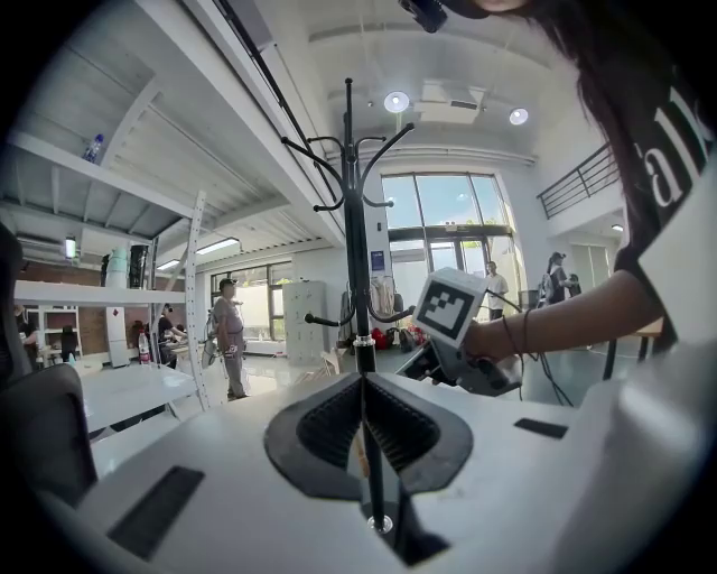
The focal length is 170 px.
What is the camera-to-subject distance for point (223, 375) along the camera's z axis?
2.58m

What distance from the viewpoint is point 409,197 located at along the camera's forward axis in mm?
4021

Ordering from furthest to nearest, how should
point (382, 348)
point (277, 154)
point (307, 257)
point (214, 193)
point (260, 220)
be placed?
point (307, 257), point (382, 348), point (260, 220), point (214, 193), point (277, 154)

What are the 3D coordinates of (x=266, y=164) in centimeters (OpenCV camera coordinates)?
(-86.4, -113.7, 122.9)

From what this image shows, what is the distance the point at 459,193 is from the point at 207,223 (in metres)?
5.95

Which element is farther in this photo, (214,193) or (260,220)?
(260,220)

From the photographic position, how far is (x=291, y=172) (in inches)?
59.52

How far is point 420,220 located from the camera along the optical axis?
3.95 m

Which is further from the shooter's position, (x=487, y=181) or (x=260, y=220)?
(x=487, y=181)

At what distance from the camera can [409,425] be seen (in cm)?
6.3

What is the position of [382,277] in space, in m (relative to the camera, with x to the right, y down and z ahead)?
(0.497, -0.236, 3.750)

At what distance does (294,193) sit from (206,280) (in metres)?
5.04

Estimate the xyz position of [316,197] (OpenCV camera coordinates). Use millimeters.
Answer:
(-631, -1300, 2227)

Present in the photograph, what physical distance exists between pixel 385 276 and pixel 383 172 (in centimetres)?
291.0

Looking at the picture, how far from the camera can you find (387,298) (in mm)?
3494

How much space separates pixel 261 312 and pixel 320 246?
2480 millimetres

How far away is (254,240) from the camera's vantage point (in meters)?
3.62

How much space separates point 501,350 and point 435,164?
17.523 ft

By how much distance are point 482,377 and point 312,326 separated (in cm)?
366.9

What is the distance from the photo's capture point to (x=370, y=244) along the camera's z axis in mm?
3856

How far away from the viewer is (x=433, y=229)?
3.93m

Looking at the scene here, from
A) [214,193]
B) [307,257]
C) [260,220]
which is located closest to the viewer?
[214,193]

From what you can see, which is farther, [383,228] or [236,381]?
[383,228]
